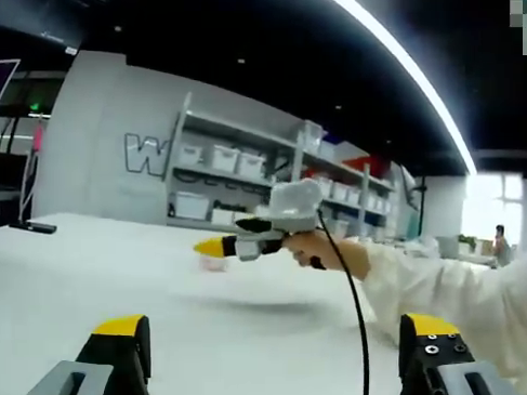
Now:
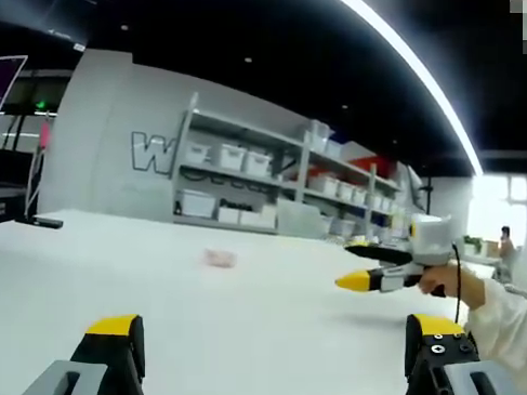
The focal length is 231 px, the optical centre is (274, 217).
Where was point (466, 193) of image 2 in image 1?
[460, 192]
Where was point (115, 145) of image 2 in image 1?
[108, 147]
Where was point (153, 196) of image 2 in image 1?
[146, 198]
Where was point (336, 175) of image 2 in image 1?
[329, 176]
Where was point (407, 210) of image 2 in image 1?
[401, 210]
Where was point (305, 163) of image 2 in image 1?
[298, 164]
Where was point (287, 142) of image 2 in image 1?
[280, 143]
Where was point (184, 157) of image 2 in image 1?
[177, 159]
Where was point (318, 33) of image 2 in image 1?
[312, 33]
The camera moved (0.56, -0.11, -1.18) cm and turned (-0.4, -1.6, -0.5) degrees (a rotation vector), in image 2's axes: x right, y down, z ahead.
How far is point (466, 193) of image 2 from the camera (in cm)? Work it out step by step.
In image 1: (460, 192)
Lens distortion: too large to triangulate
Depth by eye ~ 381.8 cm
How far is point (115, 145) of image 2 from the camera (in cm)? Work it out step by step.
In image 1: (108, 147)
Lens distortion: too large to triangulate
Depth by eye ~ 216.6 cm
